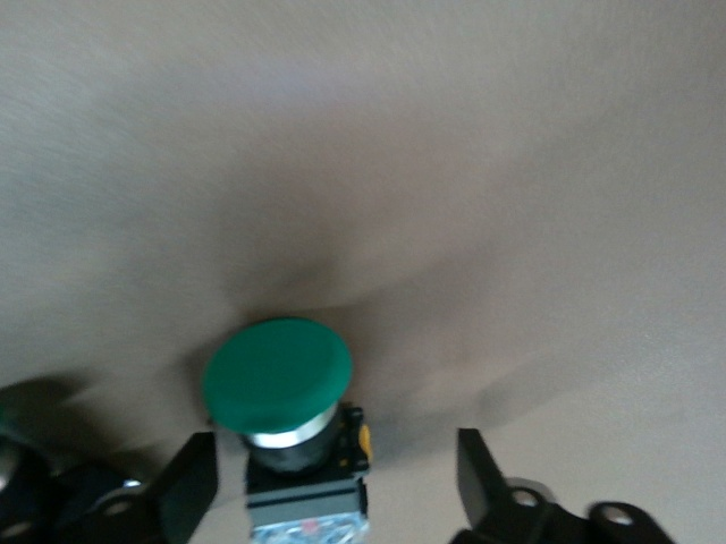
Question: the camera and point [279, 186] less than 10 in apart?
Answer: Yes.

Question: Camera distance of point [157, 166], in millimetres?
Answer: 105 mm.

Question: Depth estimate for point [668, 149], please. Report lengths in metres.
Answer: 0.117 m.

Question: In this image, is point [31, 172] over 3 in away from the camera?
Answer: Yes.

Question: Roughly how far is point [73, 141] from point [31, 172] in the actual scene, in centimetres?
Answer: 1.3 cm.

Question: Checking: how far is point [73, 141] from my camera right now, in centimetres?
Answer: 10.0 cm.

